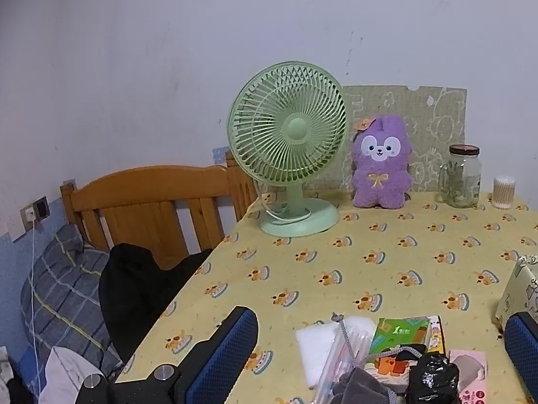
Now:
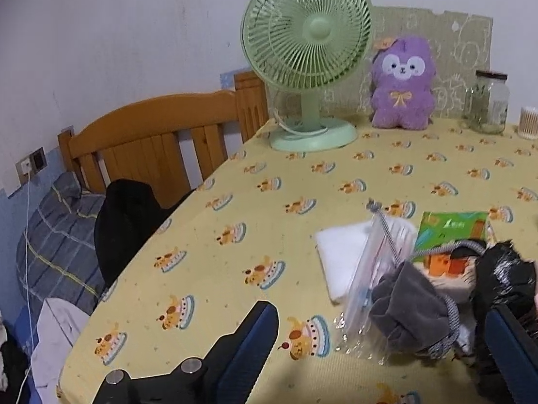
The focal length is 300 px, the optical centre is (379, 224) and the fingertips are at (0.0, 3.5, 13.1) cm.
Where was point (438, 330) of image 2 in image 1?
out of view
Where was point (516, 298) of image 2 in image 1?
[437, 396]
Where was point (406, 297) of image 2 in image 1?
[354, 396]
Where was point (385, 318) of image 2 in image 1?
out of view
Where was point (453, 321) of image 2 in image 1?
out of view
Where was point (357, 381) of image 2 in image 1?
out of view
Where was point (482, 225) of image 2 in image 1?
[424, 331]
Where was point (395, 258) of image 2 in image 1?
[353, 359]
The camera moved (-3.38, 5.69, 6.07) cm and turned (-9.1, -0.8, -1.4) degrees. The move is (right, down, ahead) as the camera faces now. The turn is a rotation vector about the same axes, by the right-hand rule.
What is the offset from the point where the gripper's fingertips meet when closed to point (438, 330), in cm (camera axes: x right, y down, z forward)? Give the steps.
Same point in image 1: out of view, so can't triangulate
Estimated depth ≈ 15.7 cm
Right of the camera ≈ 3.3 cm
Down from the camera ≈ 5.9 cm
Offset = (right, down, depth) − fingertips = (3.3, 5.9, 15.7) − (0.0, 3.5, 13.1) = (3.3, 2.4, 2.6) cm
Between the fingers? no
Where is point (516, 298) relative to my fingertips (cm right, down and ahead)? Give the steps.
Same point in image 1: (437, 396)
Lens distortion: large, but it has little effect on this depth
Corrected for the turn = (437, 396) rotated by (9.1, 0.8, 1.4) degrees = (434, 339)
Parallax in x = 434 − 516 = -82 px
Pixels from centre = 434 − 379 = 55 px
Depth = (focal length × move right − pixels from centre × move ahead) ÷ parallax = (300 × (-3.38) − 55 × 6.07) ÷ (-82) = (-1014 − 333.85) ÷ (-82) = -1347.85 ÷ (-82) = 16.4 cm
Right of the camera ≈ 8.4 cm
Down from the camera ≈ 4.5 cm
Offset = (right, down, depth) − fingertips = (8.4, 4.5, 16.4) − (0.0, 3.5, 13.1) = (8.4, 1.0, 3.3) cm
Between the fingers? no
